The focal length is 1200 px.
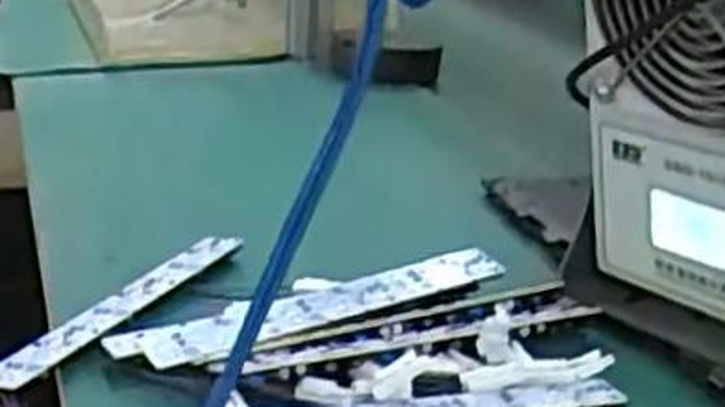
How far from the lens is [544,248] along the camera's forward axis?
735 millimetres

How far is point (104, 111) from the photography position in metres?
1.142

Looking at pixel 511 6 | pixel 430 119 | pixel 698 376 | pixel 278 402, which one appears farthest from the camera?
pixel 511 6

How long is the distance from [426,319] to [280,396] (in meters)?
0.097

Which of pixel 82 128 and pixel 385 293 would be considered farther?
pixel 82 128

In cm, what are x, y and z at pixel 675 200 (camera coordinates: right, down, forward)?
(15.0, -0.2, 59.0)

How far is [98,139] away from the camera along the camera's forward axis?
3.701ft

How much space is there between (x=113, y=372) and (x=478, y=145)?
620 millimetres

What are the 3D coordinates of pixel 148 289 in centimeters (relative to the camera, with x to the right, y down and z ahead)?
(-10.9, 4.4, 61.1)

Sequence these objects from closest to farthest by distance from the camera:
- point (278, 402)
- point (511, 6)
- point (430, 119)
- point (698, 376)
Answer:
1. point (278, 402)
2. point (698, 376)
3. point (430, 119)
4. point (511, 6)

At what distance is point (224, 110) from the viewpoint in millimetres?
1186

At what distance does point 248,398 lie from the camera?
0.492m

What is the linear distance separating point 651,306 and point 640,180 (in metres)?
0.074

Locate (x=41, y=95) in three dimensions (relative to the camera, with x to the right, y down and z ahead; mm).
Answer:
(-304, -102, 1122)

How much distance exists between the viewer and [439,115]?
1.106 meters

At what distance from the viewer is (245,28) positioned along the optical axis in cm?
149.4

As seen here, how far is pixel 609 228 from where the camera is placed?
61.8 cm

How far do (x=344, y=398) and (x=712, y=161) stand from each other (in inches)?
7.91

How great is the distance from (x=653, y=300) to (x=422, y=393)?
0.168m

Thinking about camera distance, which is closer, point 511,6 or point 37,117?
point 37,117

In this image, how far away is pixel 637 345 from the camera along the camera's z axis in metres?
0.584

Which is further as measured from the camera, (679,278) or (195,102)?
(195,102)

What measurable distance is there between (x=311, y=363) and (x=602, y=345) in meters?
0.144
